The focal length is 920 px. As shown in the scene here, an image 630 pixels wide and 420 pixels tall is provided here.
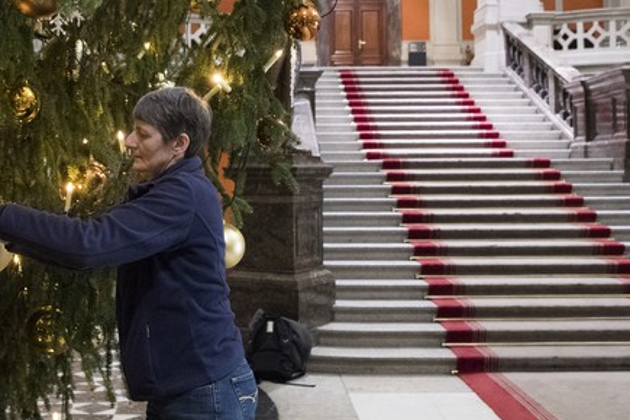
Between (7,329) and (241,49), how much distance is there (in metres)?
1.20

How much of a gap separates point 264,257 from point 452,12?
1463cm

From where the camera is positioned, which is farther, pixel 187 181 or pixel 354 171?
pixel 354 171

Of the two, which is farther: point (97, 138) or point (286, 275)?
point (286, 275)

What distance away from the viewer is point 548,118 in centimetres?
1212

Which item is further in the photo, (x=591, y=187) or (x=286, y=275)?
(x=591, y=187)

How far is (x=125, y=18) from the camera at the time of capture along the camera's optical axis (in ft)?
9.72

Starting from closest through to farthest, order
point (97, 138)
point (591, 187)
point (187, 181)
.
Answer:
point (187, 181) → point (97, 138) → point (591, 187)

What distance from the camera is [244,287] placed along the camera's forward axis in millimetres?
6695

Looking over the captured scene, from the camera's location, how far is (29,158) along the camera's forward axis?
8.82 ft

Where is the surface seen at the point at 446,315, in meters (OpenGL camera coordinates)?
(0.99, -0.78, -7.21)

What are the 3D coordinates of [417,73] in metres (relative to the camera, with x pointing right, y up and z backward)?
(1.58, 2.12, -14.30)

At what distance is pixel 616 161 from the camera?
1020 centimetres

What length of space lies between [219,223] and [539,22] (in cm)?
1299

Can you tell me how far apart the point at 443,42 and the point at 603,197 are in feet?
37.7

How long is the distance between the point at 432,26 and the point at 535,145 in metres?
9.56

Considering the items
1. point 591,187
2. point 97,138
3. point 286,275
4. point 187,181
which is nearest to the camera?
point 187,181

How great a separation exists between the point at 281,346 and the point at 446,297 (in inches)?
77.1

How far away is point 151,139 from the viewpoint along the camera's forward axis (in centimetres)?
212

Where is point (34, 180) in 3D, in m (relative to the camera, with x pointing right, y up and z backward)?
(-0.84, 0.09, -2.70)

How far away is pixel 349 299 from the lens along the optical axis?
7429mm

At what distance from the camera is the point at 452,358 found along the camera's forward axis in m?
6.48

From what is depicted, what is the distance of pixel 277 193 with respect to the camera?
21.8 feet
